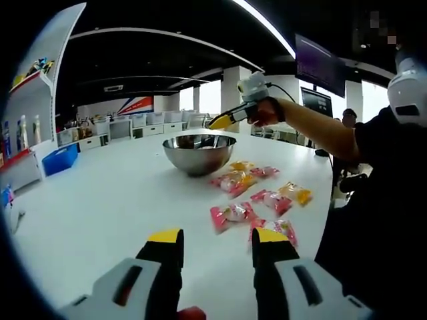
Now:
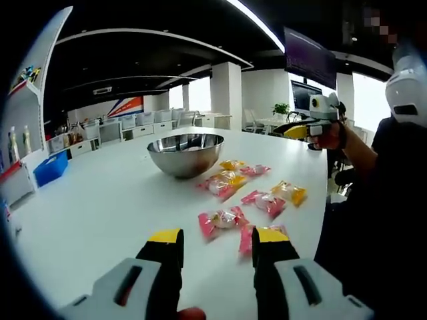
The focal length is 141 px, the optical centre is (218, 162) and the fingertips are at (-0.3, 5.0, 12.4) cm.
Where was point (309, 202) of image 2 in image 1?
[314, 202]
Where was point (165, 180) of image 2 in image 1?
[178, 176]
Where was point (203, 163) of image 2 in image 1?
[216, 161]
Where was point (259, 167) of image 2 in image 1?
[268, 169]
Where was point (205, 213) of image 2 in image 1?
[216, 206]
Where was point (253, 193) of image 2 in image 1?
[262, 192]
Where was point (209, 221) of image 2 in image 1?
[221, 214]
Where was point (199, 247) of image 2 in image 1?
[209, 238]
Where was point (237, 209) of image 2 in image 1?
[247, 204]
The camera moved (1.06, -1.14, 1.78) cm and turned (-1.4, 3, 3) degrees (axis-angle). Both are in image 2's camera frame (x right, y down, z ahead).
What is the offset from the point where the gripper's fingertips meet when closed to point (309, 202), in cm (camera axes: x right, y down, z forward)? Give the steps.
In image 1: (314, 202)
Lens distortion: too large to triangulate
Estimated depth ≈ 23.4 cm
Right of the camera ≈ 18.4 cm
Down from the camera ≈ 8.1 cm
From the fingertips = (right, down, depth) − fingertips = (18.4, 8.1, 23.4) − (-0.3, 5.0, 12.4) = (18.7, 3.1, 11.0) cm
Between the fingers? no
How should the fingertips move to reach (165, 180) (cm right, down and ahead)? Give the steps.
In image 1: (178, 176)
Lens distortion: small
Without the rotation = (178, 176) rotated by (1.4, -3, -3) degrees = (171, 175)
Parallax in x = 171 − 165 = 6 px, too small to triangulate
Estimated depth ≈ 34.3 cm
Right of the camera ≈ -13.5 cm
Down from the camera ≈ 4.6 cm
From the fingertips = (right, down, depth) − fingertips = (-13.5, 4.6, 34.3) − (-0.3, 5.0, 12.4) = (-13.2, -0.4, 21.9) cm
Between the fingers? no
